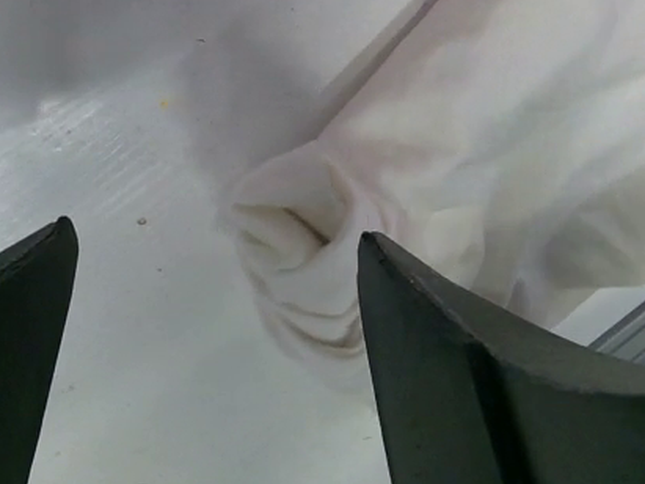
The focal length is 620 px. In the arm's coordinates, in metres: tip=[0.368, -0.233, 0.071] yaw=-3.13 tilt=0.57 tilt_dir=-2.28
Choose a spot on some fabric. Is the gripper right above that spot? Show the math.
Fabric: at (534, 140)
Where the gripper would land: (154, 148)
Gap right in the picture: about 0.156 m
Gap up in the picture: about -0.018 m
Picture right, in the arm's axes = (cos(yaw), sin(yaw)) = (cos(-3.13), sin(-3.13)) = (-1.000, -0.012)
Picture up, in the arm's axes = (-sin(yaw), cos(yaw)) = (0.012, -1.000)
Move = gap right * picture right + gap up * picture up = 0.156 * (-1.000, -0.012) + (-0.018) * (0.012, -1.000) = (-0.156, 0.016) m
New position = tip + move = (0.368, -0.233) + (-0.156, 0.016) = (0.212, -0.217) m
Length of the move = sqrt((-0.156)^2 + 0.016^2) = 0.157 m
Lined up (within 0.02 m)? 0.157 >= 0.02, so no
